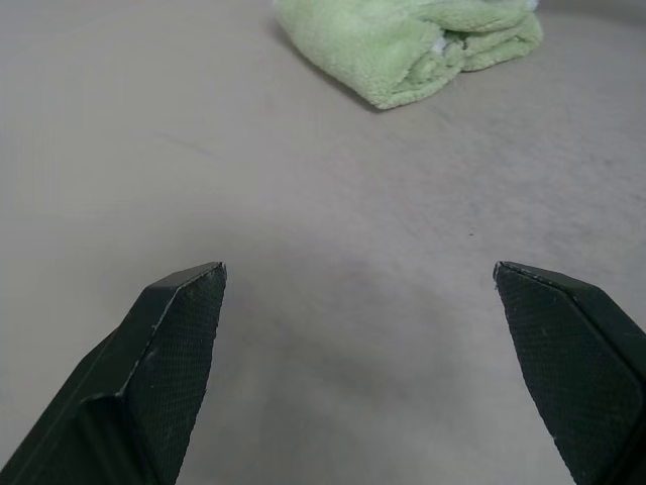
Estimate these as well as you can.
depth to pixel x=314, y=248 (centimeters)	17.1
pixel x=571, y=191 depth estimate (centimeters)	20.0
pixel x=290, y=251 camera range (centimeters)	17.0
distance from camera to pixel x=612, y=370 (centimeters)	6.1
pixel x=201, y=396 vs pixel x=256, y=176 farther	pixel x=256, y=176
